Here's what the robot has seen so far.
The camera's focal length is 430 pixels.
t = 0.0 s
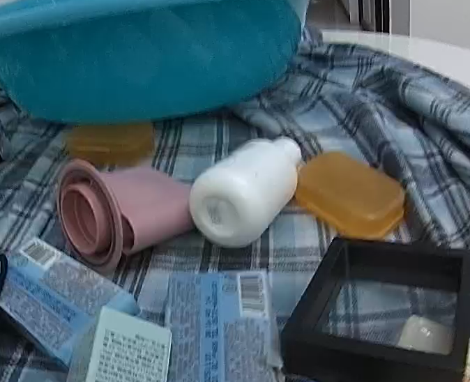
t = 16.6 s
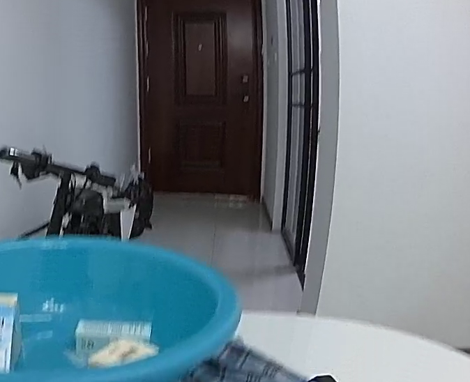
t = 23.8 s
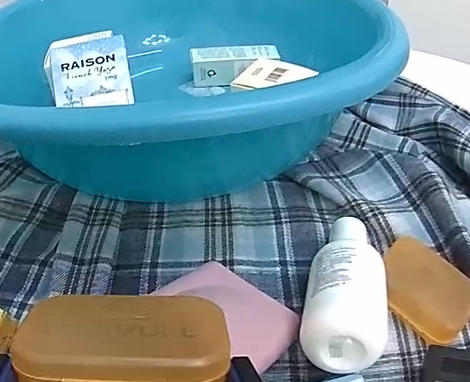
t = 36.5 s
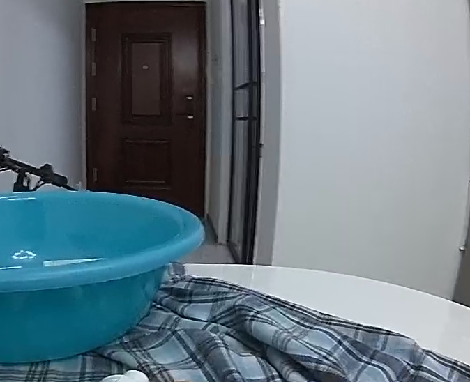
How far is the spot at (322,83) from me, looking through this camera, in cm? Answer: 162.5 cm
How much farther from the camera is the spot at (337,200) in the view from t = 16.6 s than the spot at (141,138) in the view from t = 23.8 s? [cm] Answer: 140.6 cm
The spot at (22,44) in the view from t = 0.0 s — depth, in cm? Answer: 23.3 cm
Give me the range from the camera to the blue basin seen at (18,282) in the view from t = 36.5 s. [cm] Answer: 22.9 cm
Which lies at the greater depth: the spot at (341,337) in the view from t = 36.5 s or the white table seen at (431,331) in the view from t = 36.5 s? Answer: the white table seen at (431,331) in the view from t = 36.5 s
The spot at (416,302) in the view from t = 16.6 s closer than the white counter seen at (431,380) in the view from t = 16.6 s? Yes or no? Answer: no
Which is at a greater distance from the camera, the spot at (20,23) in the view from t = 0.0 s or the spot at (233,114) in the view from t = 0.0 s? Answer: the spot at (233,114) in the view from t = 0.0 s
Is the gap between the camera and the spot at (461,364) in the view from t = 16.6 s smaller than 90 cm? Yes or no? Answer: yes
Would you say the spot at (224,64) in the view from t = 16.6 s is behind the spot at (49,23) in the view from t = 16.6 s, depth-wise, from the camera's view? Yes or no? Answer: yes
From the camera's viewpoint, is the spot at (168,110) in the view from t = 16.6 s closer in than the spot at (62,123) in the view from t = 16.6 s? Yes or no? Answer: no
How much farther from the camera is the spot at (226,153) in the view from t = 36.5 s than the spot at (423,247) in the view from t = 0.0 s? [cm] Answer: 333.2 cm
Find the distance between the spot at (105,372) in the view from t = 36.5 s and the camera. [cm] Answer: 29.9 cm
